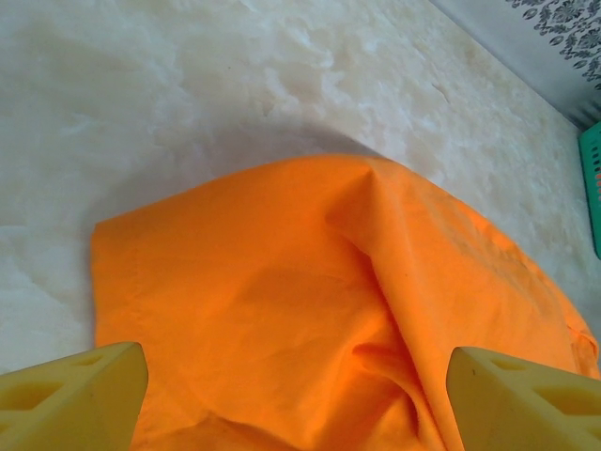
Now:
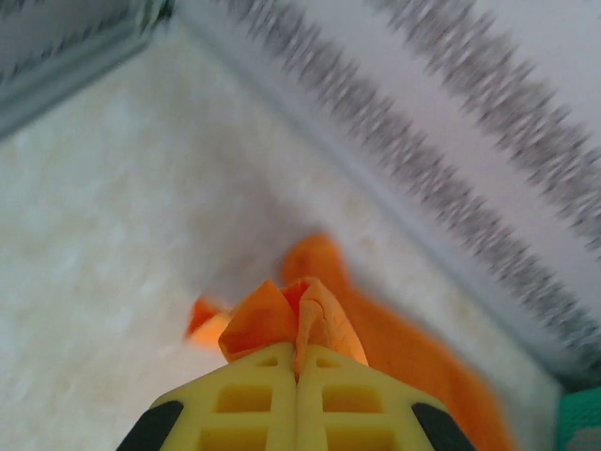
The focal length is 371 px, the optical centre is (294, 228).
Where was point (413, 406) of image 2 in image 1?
on the gripper
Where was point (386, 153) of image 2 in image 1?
out of view
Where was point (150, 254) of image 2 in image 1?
out of view
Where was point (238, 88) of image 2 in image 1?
out of view
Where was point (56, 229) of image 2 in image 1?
out of view
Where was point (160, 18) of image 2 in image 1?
out of view
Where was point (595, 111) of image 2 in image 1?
out of view
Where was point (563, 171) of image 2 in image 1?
out of view
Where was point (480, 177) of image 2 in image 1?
out of view
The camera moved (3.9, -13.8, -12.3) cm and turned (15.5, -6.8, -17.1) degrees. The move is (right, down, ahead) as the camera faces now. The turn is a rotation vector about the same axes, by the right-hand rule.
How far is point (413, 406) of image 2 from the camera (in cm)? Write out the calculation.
Match in image 1: it moves with the camera, so can't triangulate
Depth by eye ≈ 6.3 cm
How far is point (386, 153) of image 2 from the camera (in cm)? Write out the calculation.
Match in image 1: out of view, so can't triangulate
Depth by eye ≈ 49.8 cm
